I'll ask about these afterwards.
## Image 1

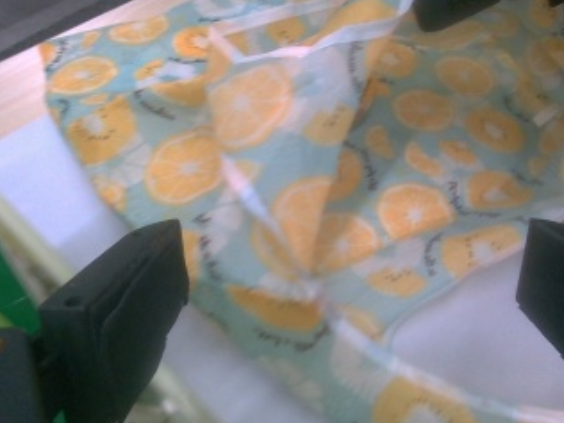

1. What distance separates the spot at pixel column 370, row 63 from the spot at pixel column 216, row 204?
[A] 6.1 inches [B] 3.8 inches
[B]
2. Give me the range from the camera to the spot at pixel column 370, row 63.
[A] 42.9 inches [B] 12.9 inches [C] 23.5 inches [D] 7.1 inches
[D]
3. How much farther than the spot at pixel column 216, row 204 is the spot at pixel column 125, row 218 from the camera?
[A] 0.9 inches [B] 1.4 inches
[B]
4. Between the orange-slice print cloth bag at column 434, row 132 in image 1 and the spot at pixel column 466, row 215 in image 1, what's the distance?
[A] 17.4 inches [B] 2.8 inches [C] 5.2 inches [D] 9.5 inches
[B]
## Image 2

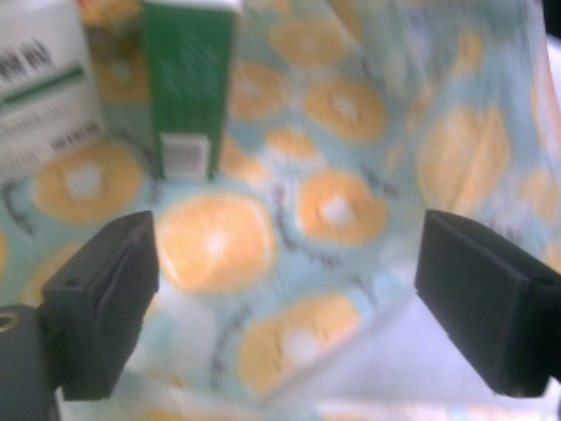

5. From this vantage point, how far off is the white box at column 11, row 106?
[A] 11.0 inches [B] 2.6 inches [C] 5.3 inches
[C]
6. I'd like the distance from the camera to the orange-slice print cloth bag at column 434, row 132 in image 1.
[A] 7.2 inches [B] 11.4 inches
[B]
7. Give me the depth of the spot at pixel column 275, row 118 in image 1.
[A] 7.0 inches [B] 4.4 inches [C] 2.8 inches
[A]
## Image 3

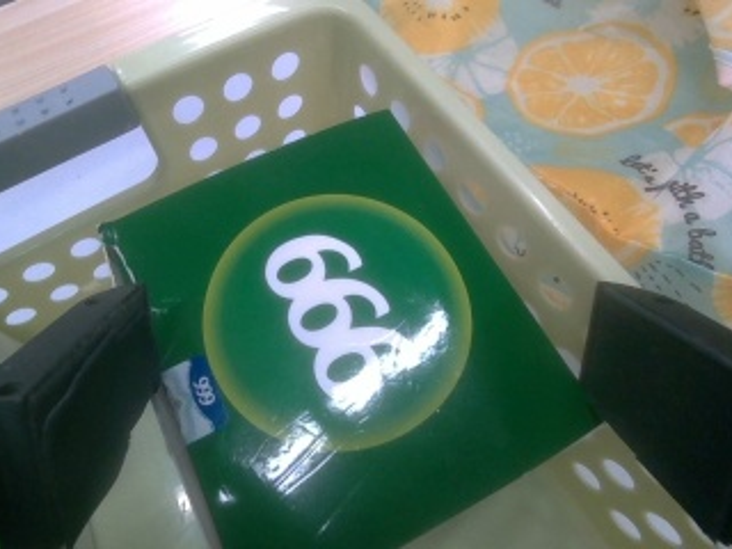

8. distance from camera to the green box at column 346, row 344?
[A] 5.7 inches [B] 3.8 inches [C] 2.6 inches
[B]
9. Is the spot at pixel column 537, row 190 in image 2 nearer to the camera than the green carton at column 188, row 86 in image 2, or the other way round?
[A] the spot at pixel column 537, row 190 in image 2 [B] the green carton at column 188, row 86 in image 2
[B]
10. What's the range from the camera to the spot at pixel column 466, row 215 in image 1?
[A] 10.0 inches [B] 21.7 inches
[A]
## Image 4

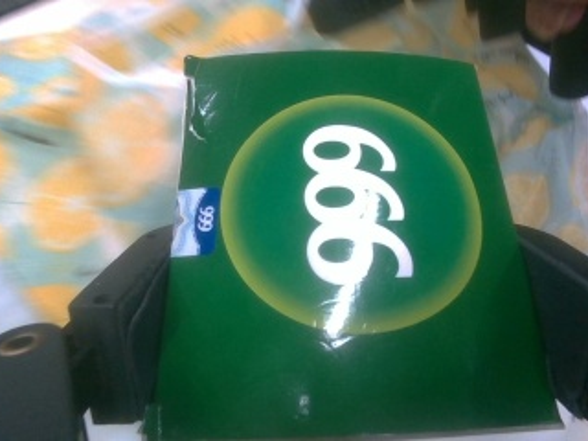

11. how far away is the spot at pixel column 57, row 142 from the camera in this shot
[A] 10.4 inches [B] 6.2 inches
[A]
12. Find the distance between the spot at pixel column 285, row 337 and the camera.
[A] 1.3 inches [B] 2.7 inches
[B]
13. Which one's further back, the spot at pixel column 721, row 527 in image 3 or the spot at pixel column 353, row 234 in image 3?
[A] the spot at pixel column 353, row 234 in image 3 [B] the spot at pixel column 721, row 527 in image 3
[A]
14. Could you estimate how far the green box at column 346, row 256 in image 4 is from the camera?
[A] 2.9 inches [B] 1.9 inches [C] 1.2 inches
[A]
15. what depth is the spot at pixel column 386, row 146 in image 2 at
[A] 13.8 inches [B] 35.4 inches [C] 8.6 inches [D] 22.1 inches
[C]
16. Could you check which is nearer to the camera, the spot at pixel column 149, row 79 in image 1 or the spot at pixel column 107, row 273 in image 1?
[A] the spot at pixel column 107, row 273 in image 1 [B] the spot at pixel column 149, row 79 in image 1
[A]
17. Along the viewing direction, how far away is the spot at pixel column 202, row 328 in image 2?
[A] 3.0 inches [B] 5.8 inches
[B]
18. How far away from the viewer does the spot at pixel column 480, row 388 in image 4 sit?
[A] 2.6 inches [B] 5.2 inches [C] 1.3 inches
[A]
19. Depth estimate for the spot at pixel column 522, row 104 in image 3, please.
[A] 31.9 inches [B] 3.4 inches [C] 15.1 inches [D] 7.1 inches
[D]
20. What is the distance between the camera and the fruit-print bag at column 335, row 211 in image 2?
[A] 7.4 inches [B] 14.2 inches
[A]
